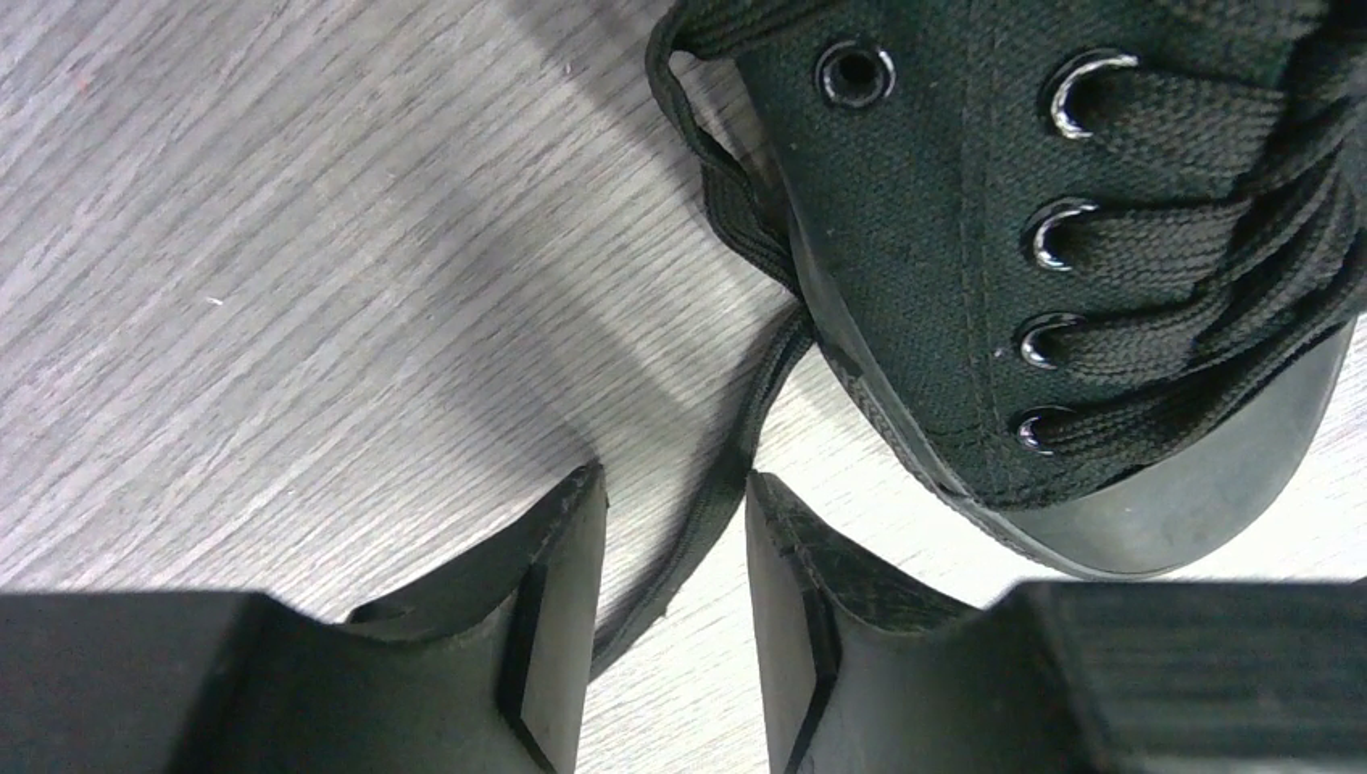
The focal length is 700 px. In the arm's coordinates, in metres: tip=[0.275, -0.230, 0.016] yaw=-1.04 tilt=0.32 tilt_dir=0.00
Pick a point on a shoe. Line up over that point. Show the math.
Shoe: at (1066, 250)
Where the gripper would land: (665, 464)
Gap right in the picture: about 0.039 m
Gap up in the picture: about 0.067 m
Picture right, in the arm's axes = (cos(yaw), sin(yaw)) = (cos(-1.04), sin(-1.04)) = (0.506, -0.862)
Picture up, in the arm's axes = (-sin(yaw), cos(yaw)) = (0.862, 0.506)
Move = gap right * picture right + gap up * picture up = 0.039 * (0.506, -0.862) + 0.067 * (0.862, 0.506) = (0.077, 0.000) m
New position = tip + move = (0.275, -0.230) + (0.077, 0.000) = (0.352, -0.230) m
Length of the move = sqrt(0.077^2 + 0.000^2) = 0.077 m
Lined up to begin with (within 0.02 m)? 0.077 >= 0.02, so no
